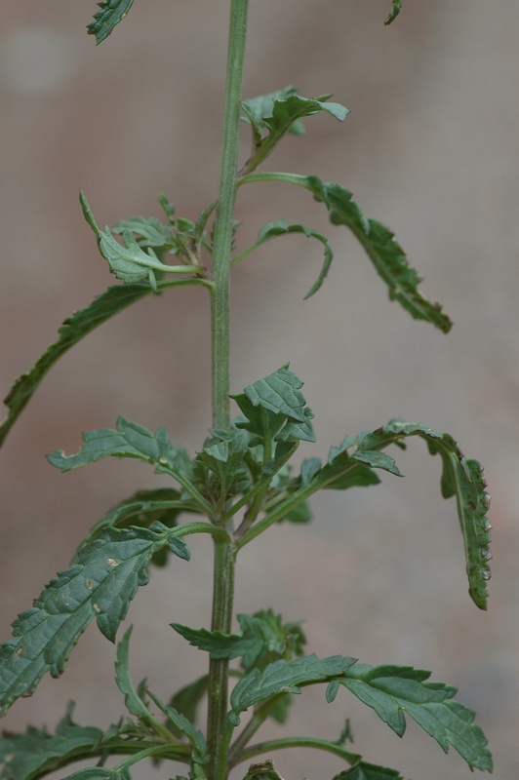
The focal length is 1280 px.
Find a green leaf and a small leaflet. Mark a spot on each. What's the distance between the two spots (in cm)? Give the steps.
Green leaf: at (457, 486), depth: about 26.6 cm
Small leaflet: at (420, 707), depth: about 25.3 cm
Offset in the image plane: about 4.4 cm
Depth offset = 26.6 - 25.3 = 1.3 cm
Straight-line distance = sqrt(offset in the image plane^2 + depth offset^2) = sqrt(4.4^2 + 1.3^2) = 4.6 cm
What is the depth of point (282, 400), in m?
0.24
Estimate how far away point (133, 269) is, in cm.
25.3
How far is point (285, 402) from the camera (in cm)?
24.0
